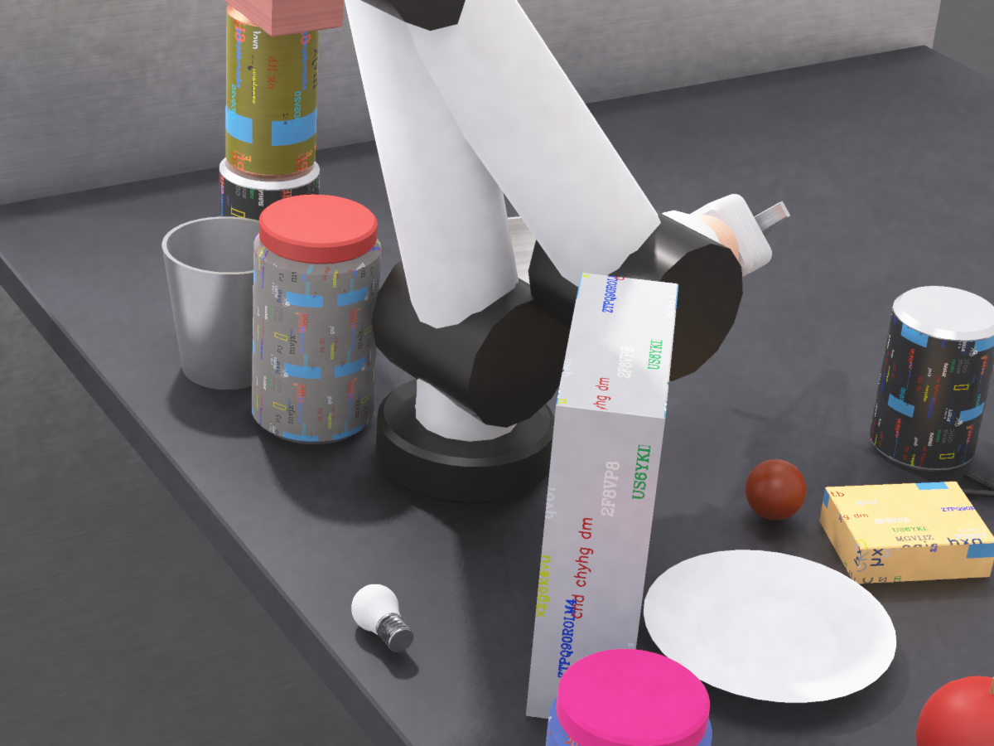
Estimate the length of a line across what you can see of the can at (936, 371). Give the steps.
Real size ≈ 12.6 cm
Edges: (918, 469), (952, 288)
Size in the image = √((952 - 918)² + (469 - 288)²) = 184 px
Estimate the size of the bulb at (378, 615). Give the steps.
Real size ≈ 4.5 cm
Edges: (364, 587), (397, 652)
Size in the image = √((397 - 364)² + (652 - 587)²) = 73 px
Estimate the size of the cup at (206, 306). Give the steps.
Real size ≈ 12.0 cm
Edges: (203, 385), (211, 217)
Size in the image = √((211 - 203)² + (385 - 217)²) = 168 px
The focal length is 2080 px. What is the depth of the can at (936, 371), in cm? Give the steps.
Depth = focal length · real size / size in the image = 2080 · 12.6 / 184 = 142.4 cm
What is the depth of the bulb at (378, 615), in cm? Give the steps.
Depth = focal length · real size / size in the image = 2080 · 4.5 / 73 = 128.2 cm
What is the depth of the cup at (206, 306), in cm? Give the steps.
Depth = focal length · real size / size in the image = 2080 · 12.0 / 168 = 148.6 cm
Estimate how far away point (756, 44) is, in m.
2.051
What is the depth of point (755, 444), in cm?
145.0
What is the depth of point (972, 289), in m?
1.684
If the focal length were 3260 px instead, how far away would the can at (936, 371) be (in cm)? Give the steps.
Depth = focal length · real size / size in the image = 3260 · 12.6 / 184 = 223.2 cm
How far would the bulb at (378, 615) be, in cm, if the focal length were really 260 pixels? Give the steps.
Depth = focal length · real size / size in the image = 260 · 4.5 / 73 = 16.0 cm
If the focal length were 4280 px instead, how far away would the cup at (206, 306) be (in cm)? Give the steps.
Depth = focal length · real size / size in the image = 4280 · 12.0 / 168 = 305.7 cm
